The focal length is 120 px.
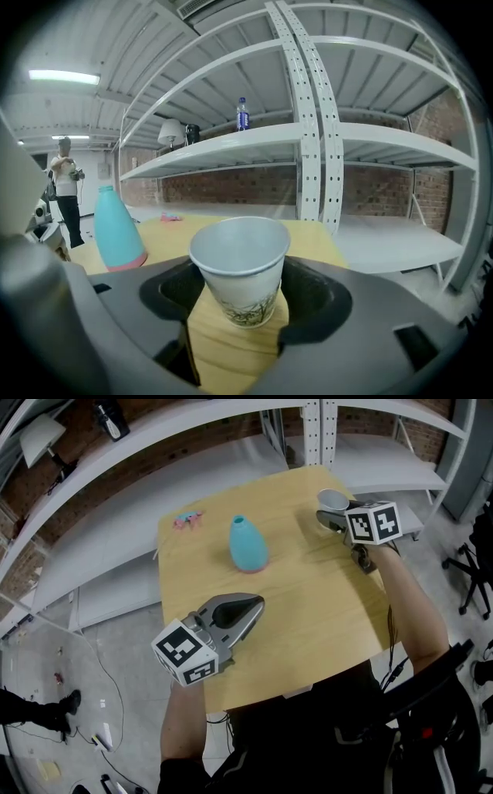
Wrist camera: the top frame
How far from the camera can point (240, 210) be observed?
888 millimetres

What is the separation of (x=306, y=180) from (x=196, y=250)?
1.030 ft

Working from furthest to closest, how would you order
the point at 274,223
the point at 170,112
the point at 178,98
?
1. the point at 170,112
2. the point at 178,98
3. the point at 274,223

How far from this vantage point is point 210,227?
97 millimetres

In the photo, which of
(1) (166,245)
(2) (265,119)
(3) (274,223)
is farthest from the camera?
(2) (265,119)

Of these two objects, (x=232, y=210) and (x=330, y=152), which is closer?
(x=330, y=152)

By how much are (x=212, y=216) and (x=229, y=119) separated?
0.97 meters

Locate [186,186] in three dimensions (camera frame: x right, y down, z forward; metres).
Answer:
(-0.782, -0.143, 1.420)

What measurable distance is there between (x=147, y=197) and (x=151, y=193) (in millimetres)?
243

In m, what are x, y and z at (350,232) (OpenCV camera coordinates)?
(0.523, 0.175, 0.469)

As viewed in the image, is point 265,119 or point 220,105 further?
point 265,119

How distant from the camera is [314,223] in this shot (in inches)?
12.02

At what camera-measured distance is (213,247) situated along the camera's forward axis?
0.310 ft

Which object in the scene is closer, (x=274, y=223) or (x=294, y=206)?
(x=274, y=223)

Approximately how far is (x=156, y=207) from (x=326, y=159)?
153.8cm

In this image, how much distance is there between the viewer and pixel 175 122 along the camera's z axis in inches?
29.52

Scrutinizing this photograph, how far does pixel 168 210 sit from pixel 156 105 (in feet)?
2.94

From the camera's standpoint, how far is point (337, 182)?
0.27 m

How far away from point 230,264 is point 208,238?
31 millimetres

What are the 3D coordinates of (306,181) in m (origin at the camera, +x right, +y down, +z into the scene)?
(0.166, -0.043, 0.303)

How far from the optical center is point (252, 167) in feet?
3.42

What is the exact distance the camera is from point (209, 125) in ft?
3.40

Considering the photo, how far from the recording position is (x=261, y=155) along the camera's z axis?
1.946 ft
